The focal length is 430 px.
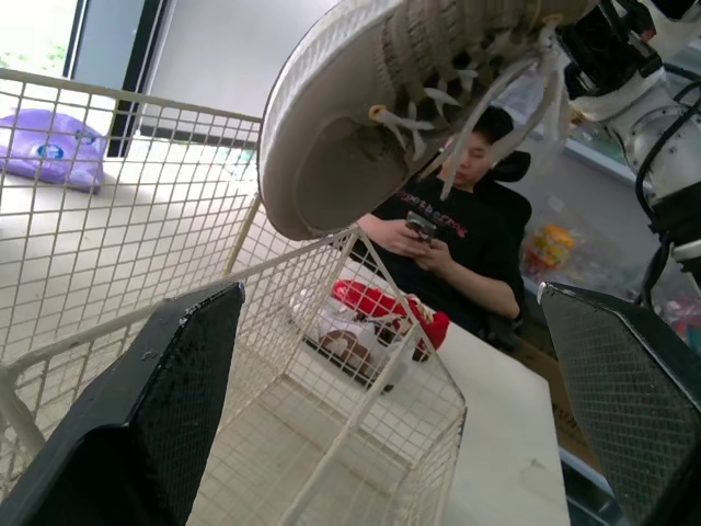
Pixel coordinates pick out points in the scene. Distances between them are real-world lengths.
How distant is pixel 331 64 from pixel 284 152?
0.145ft

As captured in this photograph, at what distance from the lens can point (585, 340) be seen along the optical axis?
81mm

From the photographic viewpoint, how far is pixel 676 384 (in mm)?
60

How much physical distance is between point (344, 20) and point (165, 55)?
0.954m

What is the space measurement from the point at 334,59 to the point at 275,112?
0.120 feet

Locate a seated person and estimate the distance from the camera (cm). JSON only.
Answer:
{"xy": [467, 236], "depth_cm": 116.2}

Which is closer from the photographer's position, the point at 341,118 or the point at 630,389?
the point at 630,389

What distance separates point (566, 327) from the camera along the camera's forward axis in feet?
0.289

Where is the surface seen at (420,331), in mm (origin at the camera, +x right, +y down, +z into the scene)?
(50, 52, 324)

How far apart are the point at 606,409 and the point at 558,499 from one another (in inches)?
19.09

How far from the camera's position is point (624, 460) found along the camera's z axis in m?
0.069

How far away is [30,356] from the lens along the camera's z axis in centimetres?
11.5

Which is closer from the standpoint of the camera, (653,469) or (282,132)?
(653,469)

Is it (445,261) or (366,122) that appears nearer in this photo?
(366,122)

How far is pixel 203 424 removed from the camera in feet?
0.249

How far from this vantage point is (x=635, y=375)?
0.068 m

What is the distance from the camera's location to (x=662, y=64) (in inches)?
11.15

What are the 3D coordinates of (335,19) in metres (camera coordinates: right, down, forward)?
(-0.007, -0.103, 0.181)
